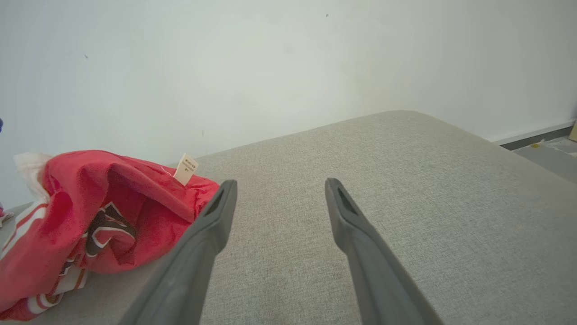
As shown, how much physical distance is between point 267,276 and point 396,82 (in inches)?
24.55

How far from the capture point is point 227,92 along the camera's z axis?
564mm

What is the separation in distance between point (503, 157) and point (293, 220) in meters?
0.27

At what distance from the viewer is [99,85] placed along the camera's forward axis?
519mm

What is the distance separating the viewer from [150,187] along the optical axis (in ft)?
0.62

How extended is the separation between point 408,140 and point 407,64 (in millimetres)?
373

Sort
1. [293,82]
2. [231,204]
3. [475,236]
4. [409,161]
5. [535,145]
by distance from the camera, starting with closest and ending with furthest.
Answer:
1. [231,204]
2. [475,236]
3. [409,161]
4. [293,82]
5. [535,145]

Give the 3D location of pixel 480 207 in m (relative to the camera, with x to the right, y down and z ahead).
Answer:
(0.182, 0.027, 0.205)

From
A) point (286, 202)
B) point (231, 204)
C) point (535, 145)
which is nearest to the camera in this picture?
point (231, 204)

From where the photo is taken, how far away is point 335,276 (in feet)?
0.59

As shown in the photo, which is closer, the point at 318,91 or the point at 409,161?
the point at 409,161

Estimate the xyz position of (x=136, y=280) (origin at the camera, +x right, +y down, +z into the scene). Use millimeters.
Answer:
(-150, 98, 209)

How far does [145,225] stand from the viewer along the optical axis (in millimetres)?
223

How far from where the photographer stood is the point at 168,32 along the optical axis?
48.6 centimetres

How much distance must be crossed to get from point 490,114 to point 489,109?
0.02m

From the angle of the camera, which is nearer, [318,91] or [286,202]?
[286,202]

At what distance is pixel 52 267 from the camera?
0.472 ft

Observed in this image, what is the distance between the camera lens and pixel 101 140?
0.58 meters

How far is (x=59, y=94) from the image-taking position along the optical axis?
514 mm

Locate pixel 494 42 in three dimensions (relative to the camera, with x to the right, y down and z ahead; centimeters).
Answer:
(55.5, -37.3, 56.9)

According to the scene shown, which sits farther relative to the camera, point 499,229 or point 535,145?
point 535,145

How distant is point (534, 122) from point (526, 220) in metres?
0.85

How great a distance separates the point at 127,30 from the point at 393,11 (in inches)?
24.37
